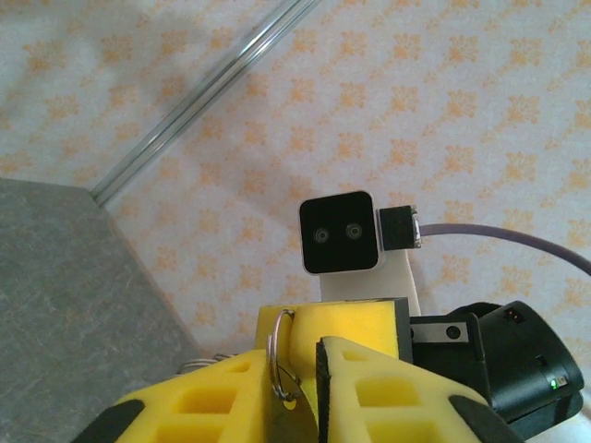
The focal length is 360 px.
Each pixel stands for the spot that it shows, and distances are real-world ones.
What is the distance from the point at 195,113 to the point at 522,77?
1.931 feet

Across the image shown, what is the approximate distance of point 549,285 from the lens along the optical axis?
0.584 m

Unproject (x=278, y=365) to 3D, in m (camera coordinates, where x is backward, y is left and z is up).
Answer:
(-0.096, 0.003, -0.038)

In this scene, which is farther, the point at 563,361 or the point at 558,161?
the point at 558,161

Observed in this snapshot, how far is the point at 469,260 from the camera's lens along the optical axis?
0.614 metres

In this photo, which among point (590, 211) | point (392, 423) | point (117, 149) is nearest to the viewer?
point (392, 423)

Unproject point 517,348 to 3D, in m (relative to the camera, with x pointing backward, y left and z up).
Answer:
(-0.201, -0.127, -0.070)

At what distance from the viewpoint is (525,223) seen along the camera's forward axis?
1.943 feet

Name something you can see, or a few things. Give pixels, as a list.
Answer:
- keyring (273,355)

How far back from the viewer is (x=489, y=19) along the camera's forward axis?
0.607 m

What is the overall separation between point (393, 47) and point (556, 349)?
594 mm

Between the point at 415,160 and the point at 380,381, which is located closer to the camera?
the point at 380,381

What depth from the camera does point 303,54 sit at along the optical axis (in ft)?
2.257

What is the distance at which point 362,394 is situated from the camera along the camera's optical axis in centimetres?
7.0

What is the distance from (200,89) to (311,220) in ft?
1.987

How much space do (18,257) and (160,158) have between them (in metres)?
0.335

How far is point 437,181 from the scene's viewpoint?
24.73 inches

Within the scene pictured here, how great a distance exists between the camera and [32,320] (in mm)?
460
